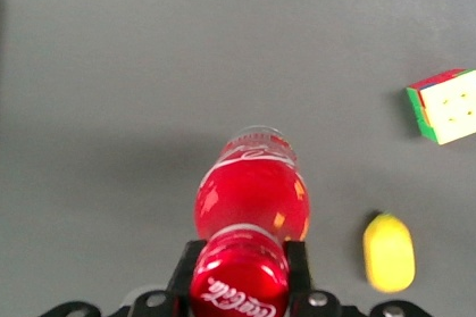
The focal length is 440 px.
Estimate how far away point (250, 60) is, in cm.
41.6
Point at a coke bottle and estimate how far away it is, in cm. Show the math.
Pixel: (252, 200)
Edges: (197, 231), (303, 237)
Size in pixels = √((303 - 197)² + (237 - 231)²) = 106 px
Real size ≈ 4.0 cm
Depth = focal length · real size / size in pixels = 440 · 4.0 / 106 = 16.6 cm
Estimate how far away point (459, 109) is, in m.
0.38
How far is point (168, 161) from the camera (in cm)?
43.1
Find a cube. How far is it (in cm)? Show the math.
Pixel: (451, 108)
Edges: (440, 74), (461, 136)
Size in pixels = √((461 - 440)² + (136 - 74)²) = 65 px
Real size ≈ 5.9 cm
Depth = focal length · real size / size in pixels = 440 · 5.9 / 65 = 39.9 cm
